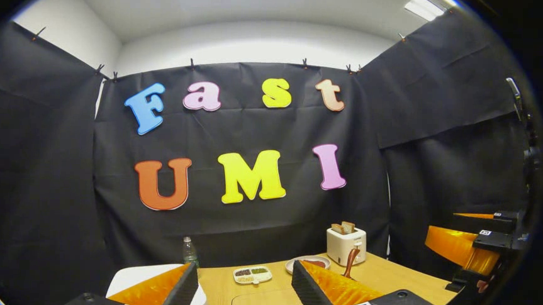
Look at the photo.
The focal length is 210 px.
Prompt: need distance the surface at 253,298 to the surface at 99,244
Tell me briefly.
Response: ~81.7 cm

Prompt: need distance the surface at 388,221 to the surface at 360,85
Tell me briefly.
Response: ~101.6 cm

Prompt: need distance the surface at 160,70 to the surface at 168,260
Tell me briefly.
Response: ~126.0 cm

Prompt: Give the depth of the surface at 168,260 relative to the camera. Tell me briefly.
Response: Roughly 75.4 cm.

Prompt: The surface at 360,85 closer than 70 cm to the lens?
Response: No.

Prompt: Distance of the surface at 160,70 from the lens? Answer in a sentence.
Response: The surface at 160,70 sits about 104.3 cm away.

